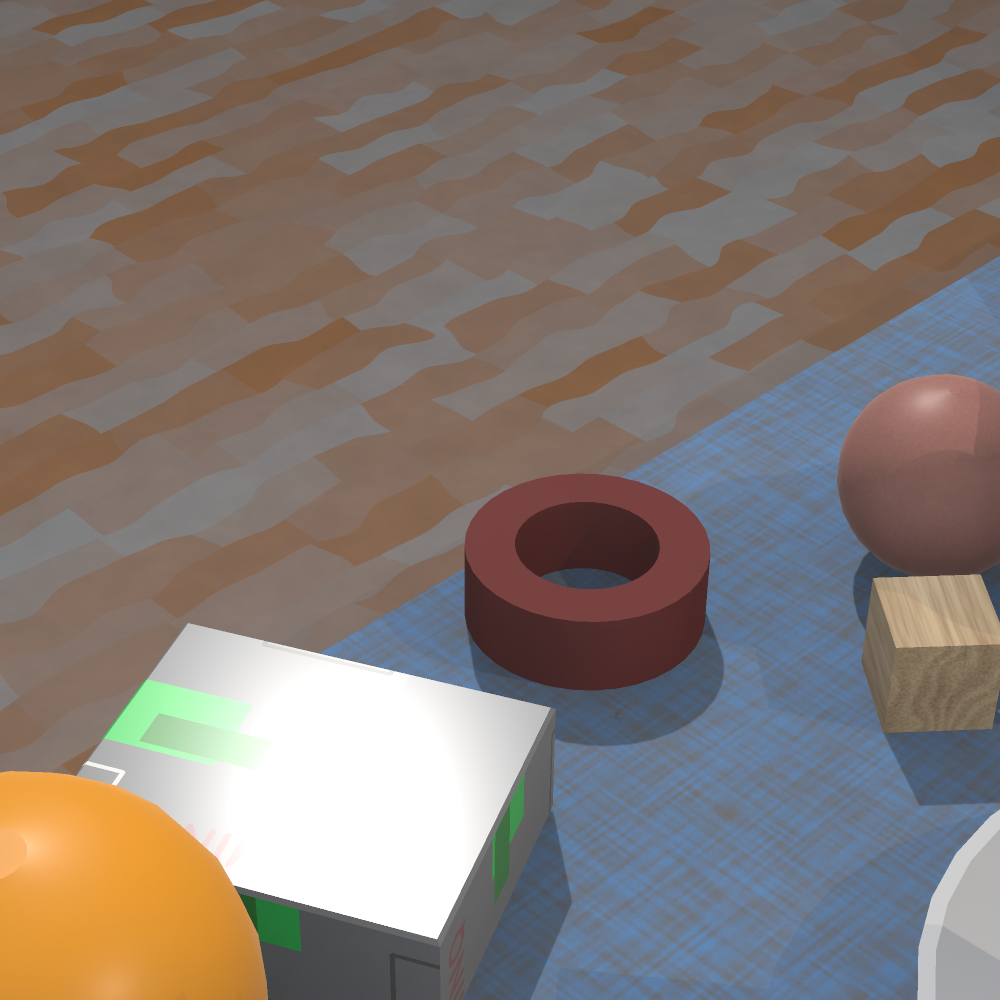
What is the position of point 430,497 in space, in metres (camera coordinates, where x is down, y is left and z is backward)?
(-0.002, 0.061, -1.912)

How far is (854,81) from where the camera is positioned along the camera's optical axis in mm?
2614

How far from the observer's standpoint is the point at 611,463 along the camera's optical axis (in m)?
1.957

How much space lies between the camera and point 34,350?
82.80 inches

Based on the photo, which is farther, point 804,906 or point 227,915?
point 804,906

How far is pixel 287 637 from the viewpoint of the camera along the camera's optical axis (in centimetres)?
175.3

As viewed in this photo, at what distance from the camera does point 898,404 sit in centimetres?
48.0

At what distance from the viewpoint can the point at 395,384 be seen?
2060 millimetres

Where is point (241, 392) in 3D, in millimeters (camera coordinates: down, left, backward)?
(-101, 244, -2046)

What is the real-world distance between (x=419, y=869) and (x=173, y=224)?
1.986 metres

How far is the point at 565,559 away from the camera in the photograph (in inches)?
19.66

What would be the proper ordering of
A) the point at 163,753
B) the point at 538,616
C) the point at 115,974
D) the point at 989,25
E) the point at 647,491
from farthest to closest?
the point at 989,25, the point at 647,491, the point at 538,616, the point at 163,753, the point at 115,974

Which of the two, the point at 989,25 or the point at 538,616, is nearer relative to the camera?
the point at 538,616

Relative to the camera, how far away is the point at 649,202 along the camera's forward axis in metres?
2.360

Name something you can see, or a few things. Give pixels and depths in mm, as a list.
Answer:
- box (341, 806): 398 mm

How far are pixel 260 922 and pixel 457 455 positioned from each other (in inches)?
62.41

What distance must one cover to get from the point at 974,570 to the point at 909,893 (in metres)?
0.092

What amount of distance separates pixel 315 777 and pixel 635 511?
11.7 centimetres
